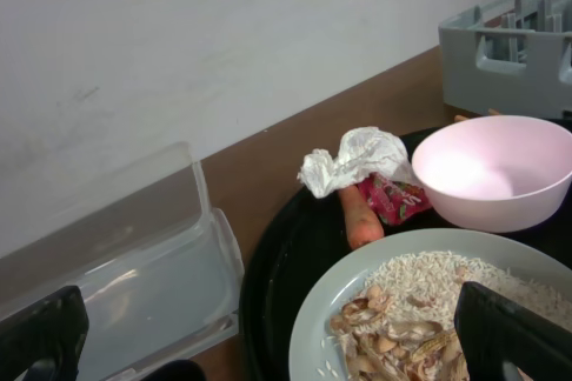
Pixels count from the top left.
Where would you grab the bowl at (493, 164), its right or left side, to pull it in toward the middle of the image?
left
Suppose two copies of the red wrapper slid sideways at the same speed in opposite directions. Which way, left or right, is the one that exits the photo first going?
right
